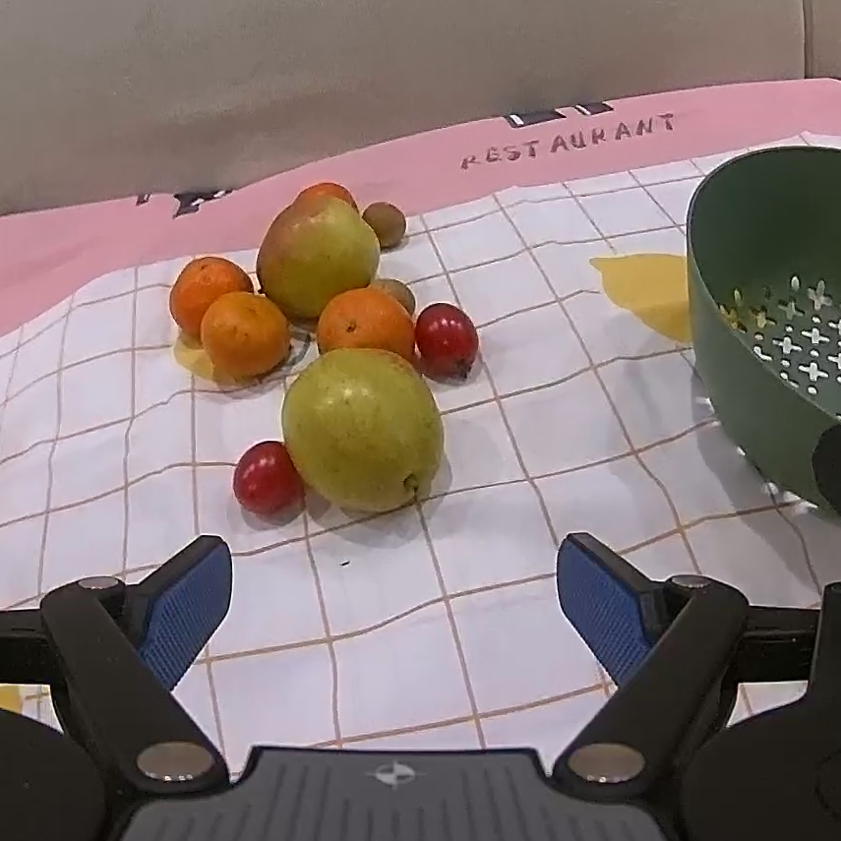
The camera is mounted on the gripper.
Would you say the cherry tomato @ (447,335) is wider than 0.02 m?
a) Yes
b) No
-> a
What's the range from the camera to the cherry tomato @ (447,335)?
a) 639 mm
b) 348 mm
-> b
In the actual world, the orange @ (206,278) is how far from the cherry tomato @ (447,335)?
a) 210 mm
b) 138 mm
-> b
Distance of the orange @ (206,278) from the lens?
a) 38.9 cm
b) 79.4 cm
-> a
